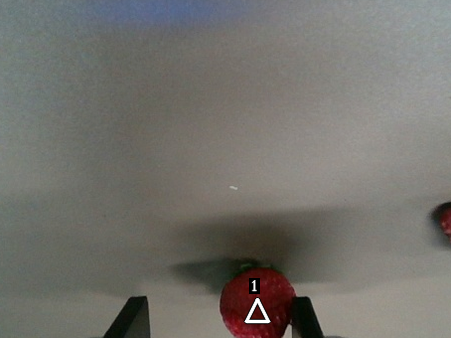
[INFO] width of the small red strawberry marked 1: 3.1cm
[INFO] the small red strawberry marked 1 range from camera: 14.6cm
